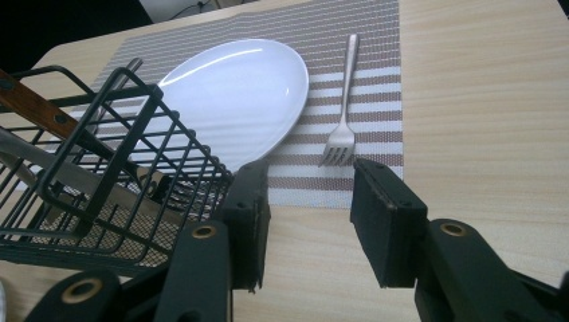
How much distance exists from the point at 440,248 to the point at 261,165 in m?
0.06

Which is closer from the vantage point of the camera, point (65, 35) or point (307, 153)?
point (307, 153)

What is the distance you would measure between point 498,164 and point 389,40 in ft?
0.56

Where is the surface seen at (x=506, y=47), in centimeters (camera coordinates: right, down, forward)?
(19.7, -10.1, 25.6)

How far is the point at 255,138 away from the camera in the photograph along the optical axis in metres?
0.28

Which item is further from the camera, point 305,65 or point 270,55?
point 270,55

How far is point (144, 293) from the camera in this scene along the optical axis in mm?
63

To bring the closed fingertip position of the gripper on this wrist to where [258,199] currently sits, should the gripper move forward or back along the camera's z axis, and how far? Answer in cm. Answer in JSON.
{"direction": "back", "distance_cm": 3.1}

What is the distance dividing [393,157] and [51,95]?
53.5 cm

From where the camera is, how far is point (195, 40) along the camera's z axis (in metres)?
0.43

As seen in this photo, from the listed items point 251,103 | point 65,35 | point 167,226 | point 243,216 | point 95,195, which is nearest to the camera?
point 243,216

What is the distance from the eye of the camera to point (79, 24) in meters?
1.32

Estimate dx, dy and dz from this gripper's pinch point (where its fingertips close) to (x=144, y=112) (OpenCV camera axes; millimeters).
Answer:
(-75, -30, 25)

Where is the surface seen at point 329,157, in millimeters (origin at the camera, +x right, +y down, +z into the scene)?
(38, -3, 244)

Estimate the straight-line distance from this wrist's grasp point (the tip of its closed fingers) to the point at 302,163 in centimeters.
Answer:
13.9

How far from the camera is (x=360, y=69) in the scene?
294 millimetres

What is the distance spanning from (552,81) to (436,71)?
82 mm

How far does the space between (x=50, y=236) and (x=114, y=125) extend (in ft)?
0.97

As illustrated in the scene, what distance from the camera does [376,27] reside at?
1.066 feet

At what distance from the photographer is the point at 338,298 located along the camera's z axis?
185 millimetres

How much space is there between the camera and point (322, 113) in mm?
276

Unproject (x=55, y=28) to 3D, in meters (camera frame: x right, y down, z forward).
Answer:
(-0.997, -0.579, 1.262)

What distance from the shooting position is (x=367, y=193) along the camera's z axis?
8.7cm

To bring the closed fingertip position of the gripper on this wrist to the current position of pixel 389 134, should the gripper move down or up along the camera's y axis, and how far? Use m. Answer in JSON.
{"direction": "up", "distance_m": 0.029}

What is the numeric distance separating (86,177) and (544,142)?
29.5cm

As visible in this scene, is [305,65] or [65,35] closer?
[305,65]

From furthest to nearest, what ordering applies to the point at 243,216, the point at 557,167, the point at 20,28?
the point at 20,28 > the point at 557,167 > the point at 243,216
